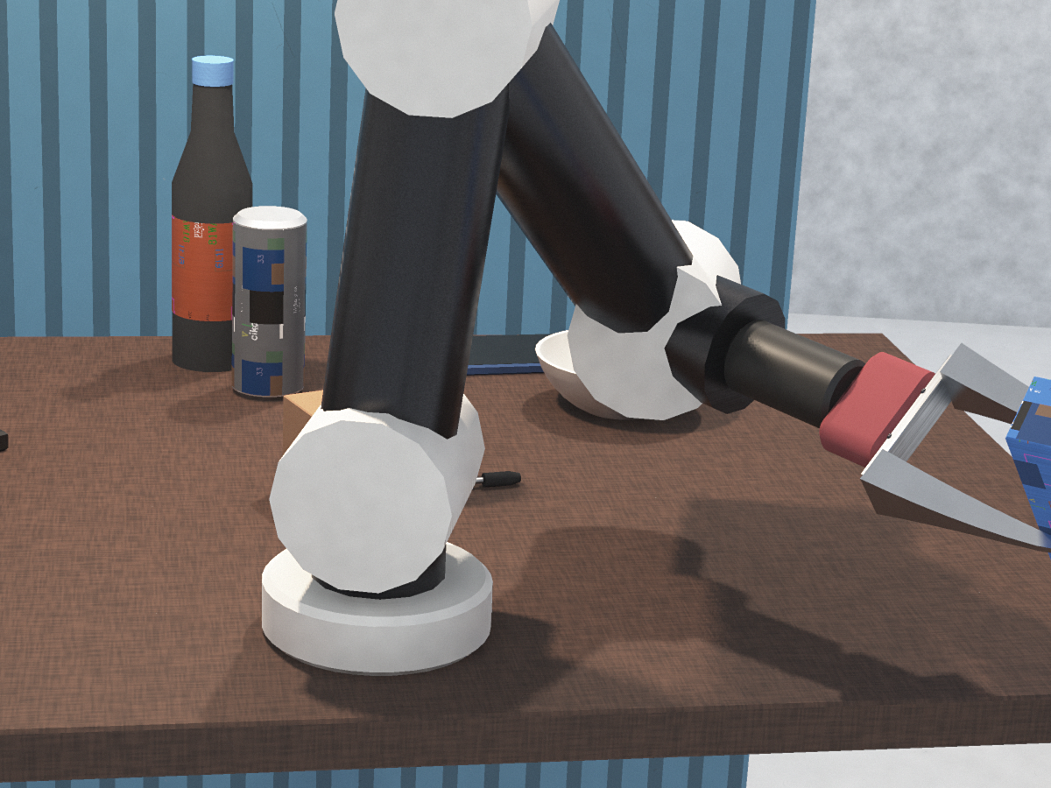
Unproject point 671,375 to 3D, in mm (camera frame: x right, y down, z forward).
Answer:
(87, -11, 1349)

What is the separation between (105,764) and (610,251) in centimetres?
39.7

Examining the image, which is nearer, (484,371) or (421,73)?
(421,73)

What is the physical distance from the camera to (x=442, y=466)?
1198 millimetres

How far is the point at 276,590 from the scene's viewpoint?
1.243 meters

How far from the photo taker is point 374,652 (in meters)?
1.217

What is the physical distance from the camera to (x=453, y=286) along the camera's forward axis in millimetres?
1186

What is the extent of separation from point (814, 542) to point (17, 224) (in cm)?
91.1

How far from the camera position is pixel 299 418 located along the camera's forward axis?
1445mm

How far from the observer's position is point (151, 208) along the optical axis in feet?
6.735

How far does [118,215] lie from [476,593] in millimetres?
910

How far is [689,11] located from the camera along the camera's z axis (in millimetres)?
2077

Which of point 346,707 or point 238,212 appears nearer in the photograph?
point 346,707

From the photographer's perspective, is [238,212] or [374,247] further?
[238,212]

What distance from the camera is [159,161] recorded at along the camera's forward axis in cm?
204.0

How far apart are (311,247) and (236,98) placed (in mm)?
154

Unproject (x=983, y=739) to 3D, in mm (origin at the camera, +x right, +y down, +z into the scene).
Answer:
(252, 190, 1244)
